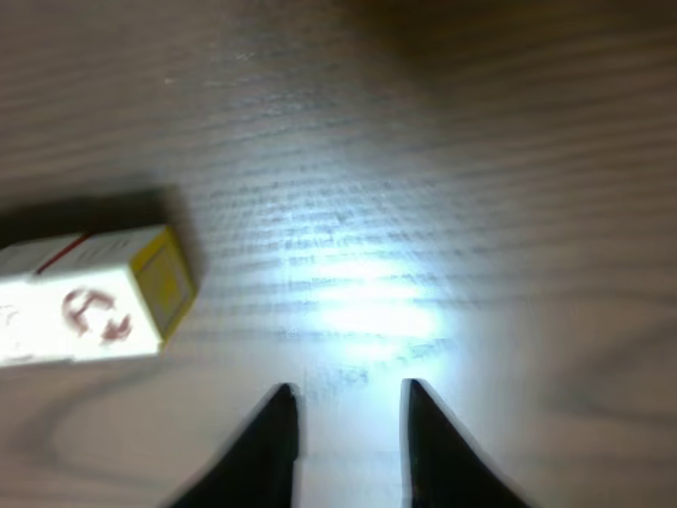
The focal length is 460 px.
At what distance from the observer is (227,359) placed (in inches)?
6.95

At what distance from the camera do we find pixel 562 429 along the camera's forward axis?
0.177 m

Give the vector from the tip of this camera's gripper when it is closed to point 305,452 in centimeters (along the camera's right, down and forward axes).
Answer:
(-1.5, 5.0, 10.1)

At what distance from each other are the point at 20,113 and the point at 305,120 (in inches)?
3.48

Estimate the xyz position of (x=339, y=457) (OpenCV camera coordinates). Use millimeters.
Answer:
(0, 87, 196)

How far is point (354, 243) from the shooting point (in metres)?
0.149

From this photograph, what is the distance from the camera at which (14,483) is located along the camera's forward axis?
22.5cm

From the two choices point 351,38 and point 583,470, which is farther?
point 583,470

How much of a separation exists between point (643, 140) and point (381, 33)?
0.260ft

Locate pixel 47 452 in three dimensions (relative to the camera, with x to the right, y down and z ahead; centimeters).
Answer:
(-13.5, 9.2, 21.2)

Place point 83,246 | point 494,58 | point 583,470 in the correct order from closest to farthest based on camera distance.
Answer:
point 494,58 < point 83,246 < point 583,470

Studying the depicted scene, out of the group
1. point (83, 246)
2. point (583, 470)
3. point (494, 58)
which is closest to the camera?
point (494, 58)

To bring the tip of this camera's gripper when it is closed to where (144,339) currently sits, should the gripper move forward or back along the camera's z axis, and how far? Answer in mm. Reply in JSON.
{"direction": "forward", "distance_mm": 42}

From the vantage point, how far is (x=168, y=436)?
0.655 ft

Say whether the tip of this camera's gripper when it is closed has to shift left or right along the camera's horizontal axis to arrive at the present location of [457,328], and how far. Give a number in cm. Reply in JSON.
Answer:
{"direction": "right", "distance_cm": 4.1}

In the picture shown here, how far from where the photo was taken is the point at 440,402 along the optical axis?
17.7 centimetres

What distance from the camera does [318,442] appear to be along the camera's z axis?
0.193 m

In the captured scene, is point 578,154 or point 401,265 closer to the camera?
point 578,154

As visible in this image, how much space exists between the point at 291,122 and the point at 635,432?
0.173m

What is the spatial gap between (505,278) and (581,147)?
0.151ft

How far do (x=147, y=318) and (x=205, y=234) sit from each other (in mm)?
33

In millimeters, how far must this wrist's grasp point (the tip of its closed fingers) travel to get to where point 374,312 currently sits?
68

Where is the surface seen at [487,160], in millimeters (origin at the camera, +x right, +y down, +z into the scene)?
(44, -27, 133)

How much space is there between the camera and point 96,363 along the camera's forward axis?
0.604 feet

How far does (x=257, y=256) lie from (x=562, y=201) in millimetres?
98

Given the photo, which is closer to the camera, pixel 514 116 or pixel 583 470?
pixel 514 116

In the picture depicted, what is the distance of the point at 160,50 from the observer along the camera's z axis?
0.418ft
